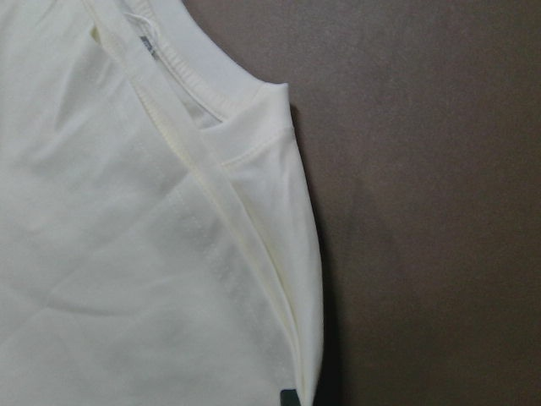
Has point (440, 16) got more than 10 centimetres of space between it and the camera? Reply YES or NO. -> YES
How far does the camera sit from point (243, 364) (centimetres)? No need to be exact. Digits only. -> 17
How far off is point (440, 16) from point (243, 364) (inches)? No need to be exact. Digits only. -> 7
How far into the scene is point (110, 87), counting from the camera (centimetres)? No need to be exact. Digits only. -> 22
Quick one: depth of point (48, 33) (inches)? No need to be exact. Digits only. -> 9
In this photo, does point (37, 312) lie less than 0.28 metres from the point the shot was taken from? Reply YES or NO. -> YES
